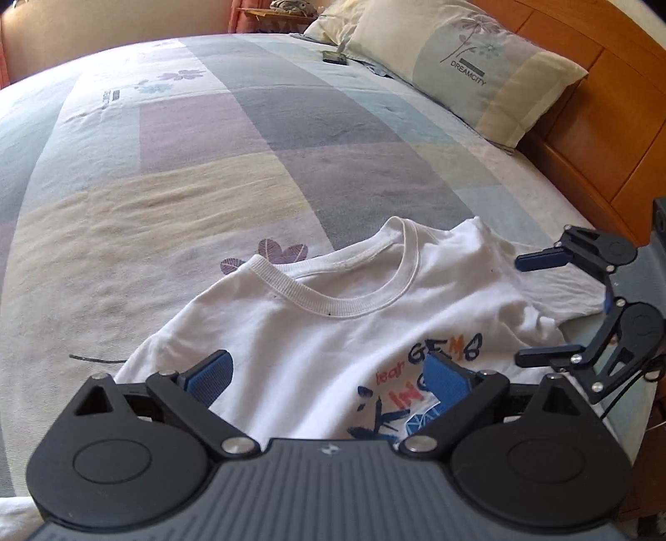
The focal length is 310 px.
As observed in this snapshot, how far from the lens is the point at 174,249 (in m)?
0.254

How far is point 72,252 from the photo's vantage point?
217 millimetres

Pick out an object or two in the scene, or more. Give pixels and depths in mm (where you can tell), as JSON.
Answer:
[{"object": "wooden headboard", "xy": [604, 137]}, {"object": "patchwork bedspread", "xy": [208, 167], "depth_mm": 327}, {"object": "white long-sleeved shirt", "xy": [333, 333], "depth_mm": 242}, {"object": "pillow", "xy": [470, 71], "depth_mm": 570}]

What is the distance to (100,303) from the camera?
202mm

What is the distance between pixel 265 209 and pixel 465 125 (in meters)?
0.629

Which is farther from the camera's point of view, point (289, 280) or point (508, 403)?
point (289, 280)

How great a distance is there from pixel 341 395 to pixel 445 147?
1.666 ft

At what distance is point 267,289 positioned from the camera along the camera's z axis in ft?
0.794

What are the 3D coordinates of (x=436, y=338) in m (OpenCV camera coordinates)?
(0.089, 0.048, 0.244)

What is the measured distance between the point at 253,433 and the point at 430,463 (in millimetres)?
161

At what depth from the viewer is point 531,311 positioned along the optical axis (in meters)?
0.289

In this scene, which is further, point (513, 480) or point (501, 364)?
point (501, 364)

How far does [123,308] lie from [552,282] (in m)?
0.508

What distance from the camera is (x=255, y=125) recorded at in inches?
16.00

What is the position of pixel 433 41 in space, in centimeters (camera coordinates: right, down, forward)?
(26.9, -62.3, 59.5)

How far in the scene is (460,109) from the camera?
65.7 cm

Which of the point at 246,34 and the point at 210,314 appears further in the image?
the point at 246,34

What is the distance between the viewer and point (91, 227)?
9.37 inches
